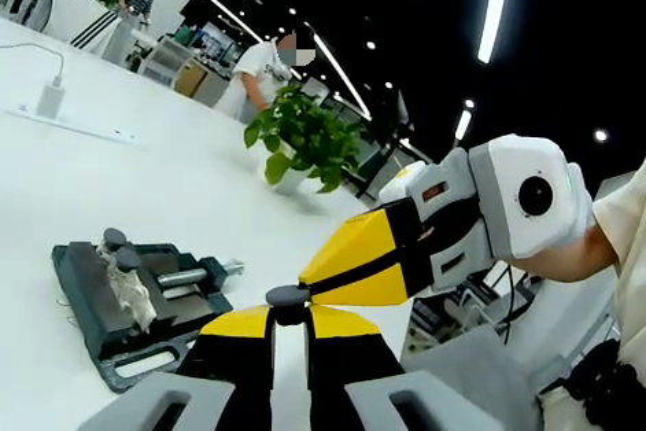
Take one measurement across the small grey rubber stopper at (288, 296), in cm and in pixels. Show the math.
Actual size ≈ 1.8 cm
Edges: (266, 296), (309, 296)
Size in pixels = 309 - 266 = 43 px
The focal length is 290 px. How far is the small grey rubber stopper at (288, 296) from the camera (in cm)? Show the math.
Distance from the camera = focal length · actual size / size in pixels = 290 · 1.8 / 43 = 12.1 cm
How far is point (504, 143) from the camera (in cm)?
13.3
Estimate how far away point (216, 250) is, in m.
0.378
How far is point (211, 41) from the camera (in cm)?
518.9
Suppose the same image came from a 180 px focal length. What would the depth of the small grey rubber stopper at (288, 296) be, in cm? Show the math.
Distance from the camera = focal length · actual size / size in pixels = 180 · 1.8 / 43 = 7.5 cm
